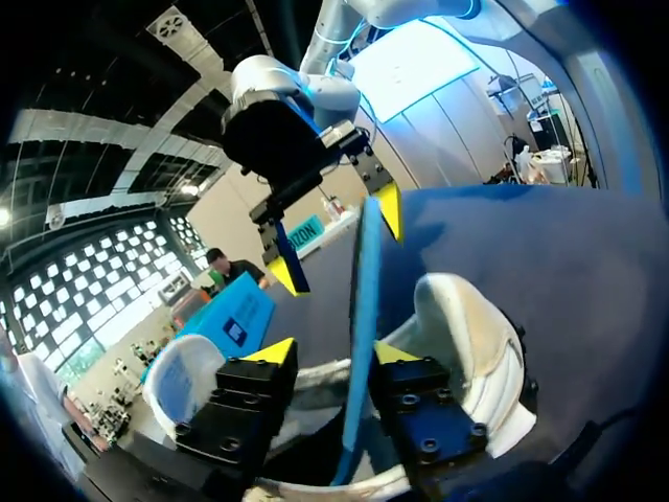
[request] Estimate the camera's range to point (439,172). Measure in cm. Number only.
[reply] 199.6
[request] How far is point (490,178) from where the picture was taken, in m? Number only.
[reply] 1.976
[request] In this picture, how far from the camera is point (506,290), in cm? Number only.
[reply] 17.6
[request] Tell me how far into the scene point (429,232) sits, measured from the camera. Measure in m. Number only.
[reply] 0.415
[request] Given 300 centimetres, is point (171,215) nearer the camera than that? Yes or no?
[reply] No.
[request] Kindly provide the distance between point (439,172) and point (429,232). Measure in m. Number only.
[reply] 2.010
